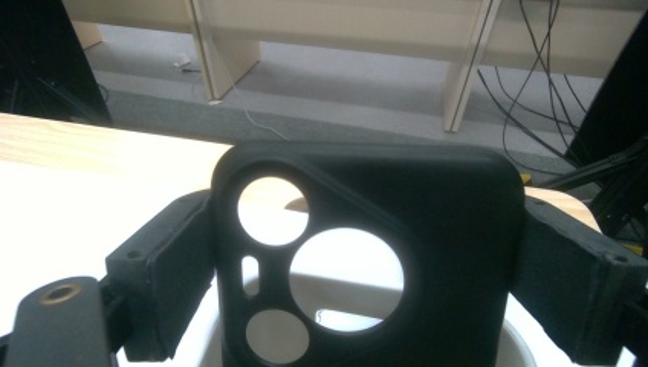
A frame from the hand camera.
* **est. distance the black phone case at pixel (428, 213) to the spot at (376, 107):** 1.7 metres
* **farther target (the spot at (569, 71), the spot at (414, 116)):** the spot at (414, 116)
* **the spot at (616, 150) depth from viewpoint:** 1.0 metres
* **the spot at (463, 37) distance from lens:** 1.3 metres
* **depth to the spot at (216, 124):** 1.6 metres
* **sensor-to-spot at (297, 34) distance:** 1.5 metres
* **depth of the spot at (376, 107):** 1.7 metres
